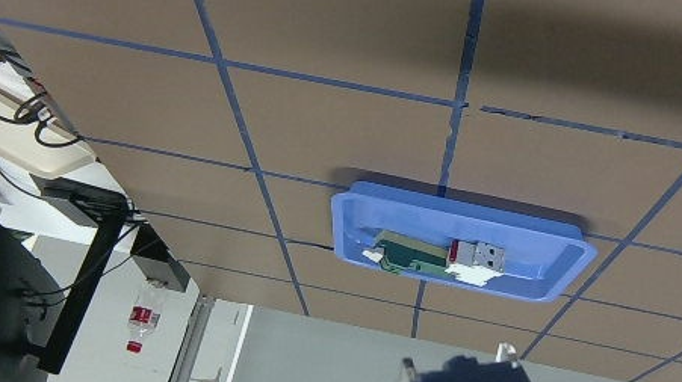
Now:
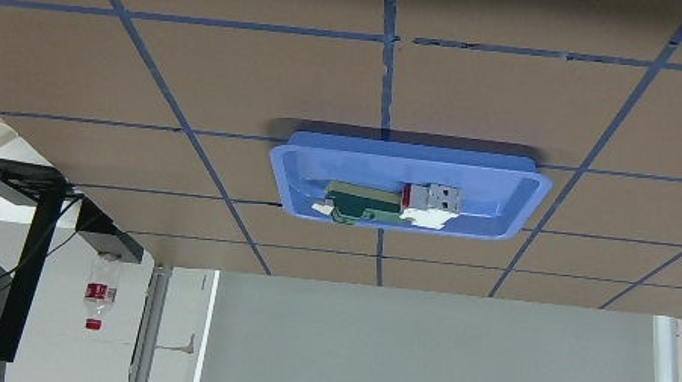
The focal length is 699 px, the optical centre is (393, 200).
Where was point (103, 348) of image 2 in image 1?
[139, 371]
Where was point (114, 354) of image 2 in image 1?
[148, 378]
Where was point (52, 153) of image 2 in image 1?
[126, 179]
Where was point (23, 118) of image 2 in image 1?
[106, 145]
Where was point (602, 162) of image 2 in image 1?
[647, 236]
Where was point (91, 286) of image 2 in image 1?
[136, 309]
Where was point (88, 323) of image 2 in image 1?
[129, 345]
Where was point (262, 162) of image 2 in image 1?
[322, 206]
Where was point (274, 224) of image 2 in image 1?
[322, 266]
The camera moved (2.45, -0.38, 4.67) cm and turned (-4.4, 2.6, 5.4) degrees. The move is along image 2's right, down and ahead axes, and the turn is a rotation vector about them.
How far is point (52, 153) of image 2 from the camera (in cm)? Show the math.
Same point in image 1: (126, 179)
Lens distortion: small
With the camera's turn undone = (126, 179) rotated by (4.4, -2.6, -5.4) degrees = (85, 152)
Parallax in x = 85 - 52 = 33 px
Pixels from centre = 85 - 393 = -308 px
Depth = (focal length * move right - pixels from centre * move ahead) / parallax = (699 * 2.45 - (-308) * 4.67) / 33 = (1712.55 - (-1438.36)) / 33 = 3150.91 / 33 = 95.5 cm
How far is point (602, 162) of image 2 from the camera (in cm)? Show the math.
Same point in image 1: (647, 236)
Lens distortion: small
With the camera's turn undone = (647, 236) rotated by (4.4, -2.6, -5.4) degrees = (611, 160)
Parallax in x = 611 - 602 = 9 px, too small to triangulate
Depth: about 81.9 cm
